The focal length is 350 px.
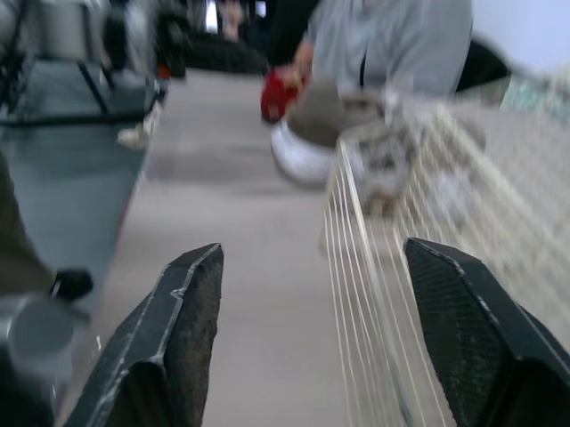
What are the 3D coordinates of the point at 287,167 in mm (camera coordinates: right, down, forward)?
(4, -55, 394)

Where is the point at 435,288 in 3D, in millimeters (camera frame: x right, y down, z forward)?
(36, 17, 83)

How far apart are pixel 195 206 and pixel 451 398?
11.55 inches

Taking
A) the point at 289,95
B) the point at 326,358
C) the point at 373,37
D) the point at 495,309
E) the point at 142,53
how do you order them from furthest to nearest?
the point at 373,37, the point at 289,95, the point at 142,53, the point at 326,358, the point at 495,309

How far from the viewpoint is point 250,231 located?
317 mm

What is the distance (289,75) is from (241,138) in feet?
0.396

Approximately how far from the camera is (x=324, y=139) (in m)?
0.362

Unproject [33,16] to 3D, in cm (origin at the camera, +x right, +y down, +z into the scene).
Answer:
(-20.7, -16.7, 28.9)

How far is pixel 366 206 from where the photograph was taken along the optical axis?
0.334 meters

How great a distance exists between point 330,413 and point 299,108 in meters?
0.283

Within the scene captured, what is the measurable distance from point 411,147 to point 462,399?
0.895 feet

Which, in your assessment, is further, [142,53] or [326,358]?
[142,53]

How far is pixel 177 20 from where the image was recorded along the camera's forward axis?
1.032 ft

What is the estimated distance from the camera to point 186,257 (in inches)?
3.35

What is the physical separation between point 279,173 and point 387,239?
0.142 m

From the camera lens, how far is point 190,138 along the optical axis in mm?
439

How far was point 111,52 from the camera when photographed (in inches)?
12.67

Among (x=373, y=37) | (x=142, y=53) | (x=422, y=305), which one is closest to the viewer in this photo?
(x=422, y=305)

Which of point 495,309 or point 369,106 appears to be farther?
point 369,106

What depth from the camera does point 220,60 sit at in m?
0.332

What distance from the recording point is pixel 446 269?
0.077 meters

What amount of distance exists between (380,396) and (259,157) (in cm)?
28.9
